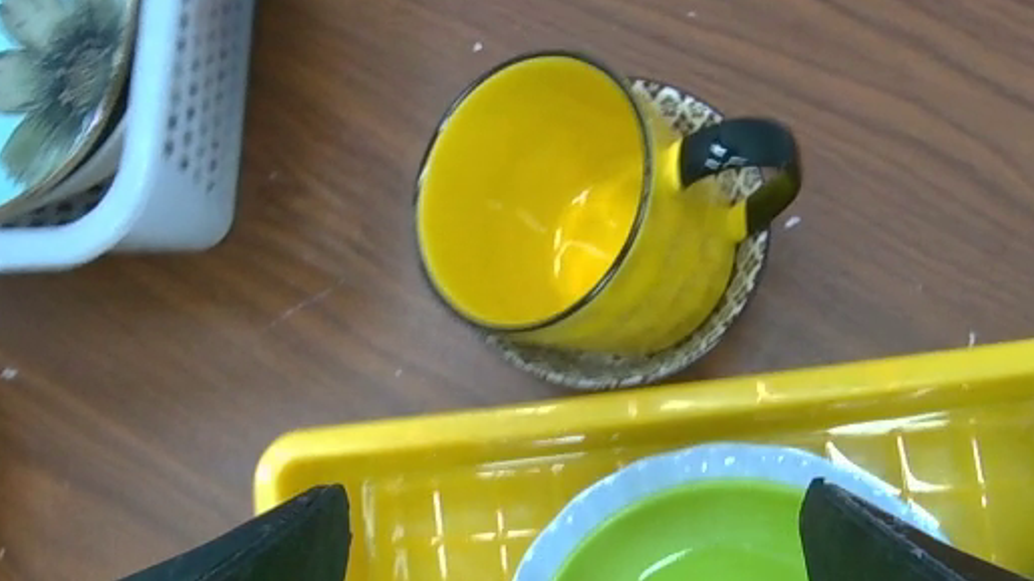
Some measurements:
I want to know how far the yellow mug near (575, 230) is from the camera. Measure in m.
The yellow mug near (575, 230) sits about 0.303 m away.

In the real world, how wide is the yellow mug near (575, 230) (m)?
Probably around 0.077 m.

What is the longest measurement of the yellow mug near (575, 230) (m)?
It comes to about 0.111 m.

